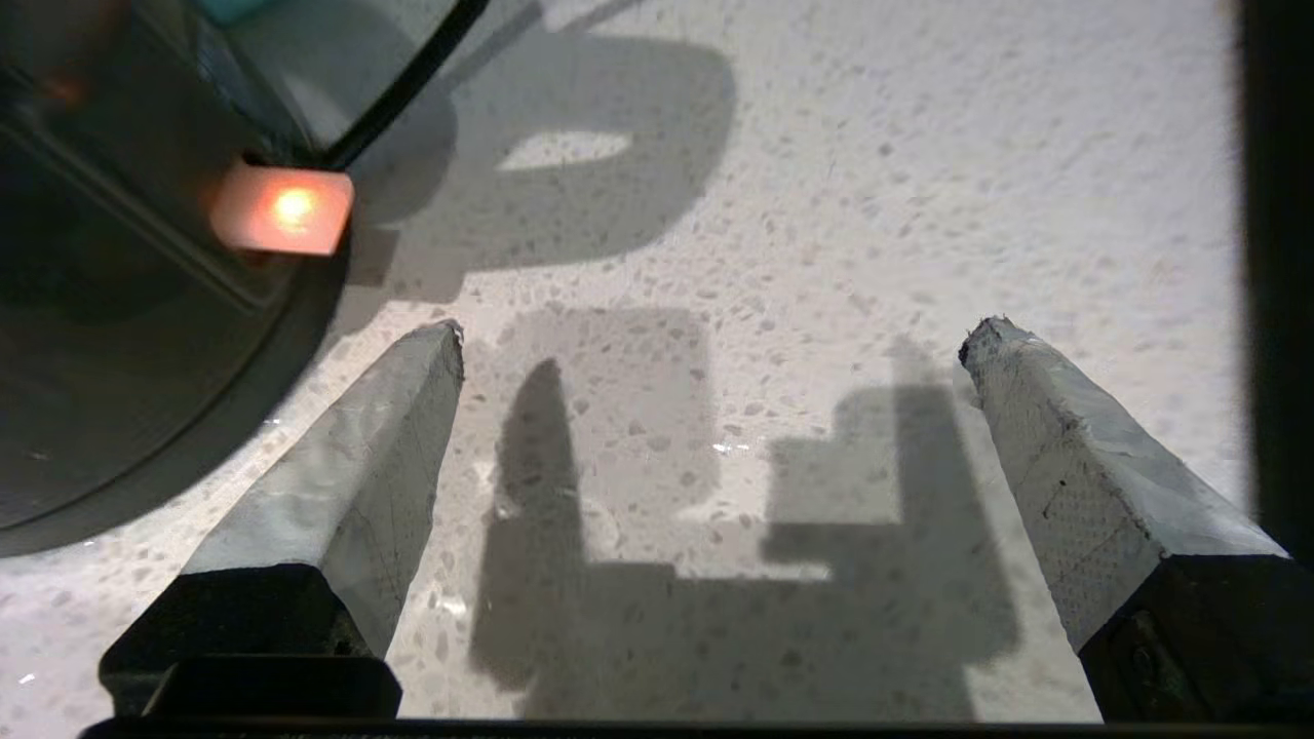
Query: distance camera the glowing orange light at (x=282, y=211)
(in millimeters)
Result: The glowing orange light at (x=282, y=211) sits about 132 mm away.
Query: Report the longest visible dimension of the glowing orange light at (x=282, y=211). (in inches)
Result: 1.0 in.
